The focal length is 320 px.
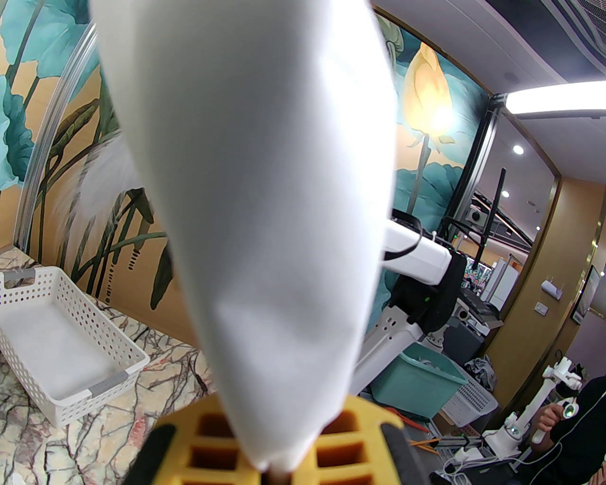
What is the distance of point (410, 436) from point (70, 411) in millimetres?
779

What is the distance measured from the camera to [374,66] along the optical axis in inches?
1.46

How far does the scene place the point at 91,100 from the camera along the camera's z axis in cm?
60.9

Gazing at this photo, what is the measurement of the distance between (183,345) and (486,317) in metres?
0.742

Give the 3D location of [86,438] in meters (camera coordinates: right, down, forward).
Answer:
(-0.270, 0.292, 0.306)

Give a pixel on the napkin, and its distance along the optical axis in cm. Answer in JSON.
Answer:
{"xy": [265, 189], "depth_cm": 3.6}

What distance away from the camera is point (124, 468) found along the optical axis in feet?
0.967

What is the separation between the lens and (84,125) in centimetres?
62.0

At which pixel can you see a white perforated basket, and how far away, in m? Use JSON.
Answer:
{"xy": [57, 341], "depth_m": 0.442}

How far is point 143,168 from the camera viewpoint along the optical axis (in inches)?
1.50

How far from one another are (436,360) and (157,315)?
0.854m

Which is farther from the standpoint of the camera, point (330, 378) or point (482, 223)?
point (482, 223)

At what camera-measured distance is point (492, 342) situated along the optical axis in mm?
2849

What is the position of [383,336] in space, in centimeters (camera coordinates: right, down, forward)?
(15.6, 15.0, 42.1)

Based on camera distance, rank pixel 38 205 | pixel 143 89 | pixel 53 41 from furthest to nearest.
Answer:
pixel 38 205
pixel 53 41
pixel 143 89

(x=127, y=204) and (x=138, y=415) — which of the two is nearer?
(x=138, y=415)

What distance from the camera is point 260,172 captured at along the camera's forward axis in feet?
0.116

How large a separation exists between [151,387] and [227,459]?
0.533 m

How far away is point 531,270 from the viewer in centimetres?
262.8
